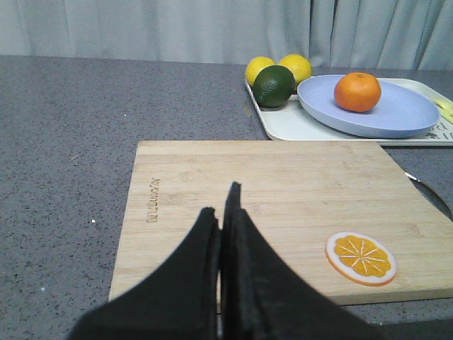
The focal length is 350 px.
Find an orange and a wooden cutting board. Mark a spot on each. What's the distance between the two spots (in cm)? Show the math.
Orange: pixel (357, 91), depth ≈ 56.3 cm
Wooden cutting board: pixel (308, 190), depth ≈ 38.3 cm
Difference across the image ≈ 18.6 cm
Depth difference = 56.3 - 38.3 = 18.0 cm
Distance = sqrt(difference across the image^2 + depth difference^2) = sqrt(18.6^2 + 18.0^2) = 25.9 cm
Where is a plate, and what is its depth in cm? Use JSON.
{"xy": [403, 113], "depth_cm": 61.4}
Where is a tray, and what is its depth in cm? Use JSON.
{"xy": [288, 123], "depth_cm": 55.7}
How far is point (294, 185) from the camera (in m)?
0.390
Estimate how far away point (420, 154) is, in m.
0.505
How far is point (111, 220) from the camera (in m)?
0.347
